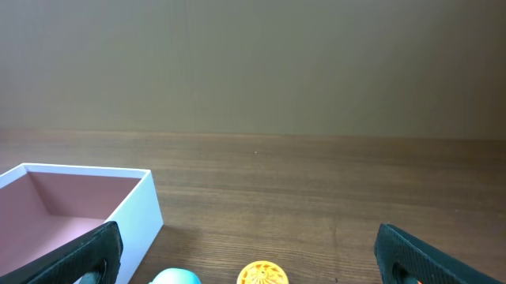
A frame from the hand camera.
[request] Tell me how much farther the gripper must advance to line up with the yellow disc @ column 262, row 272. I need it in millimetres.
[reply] 112mm
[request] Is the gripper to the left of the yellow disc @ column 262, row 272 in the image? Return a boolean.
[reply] true
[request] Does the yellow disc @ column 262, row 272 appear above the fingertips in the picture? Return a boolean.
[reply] false
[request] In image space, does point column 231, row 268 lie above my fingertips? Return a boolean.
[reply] false
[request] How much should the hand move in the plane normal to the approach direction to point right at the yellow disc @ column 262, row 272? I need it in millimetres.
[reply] 12mm right, 162mm down
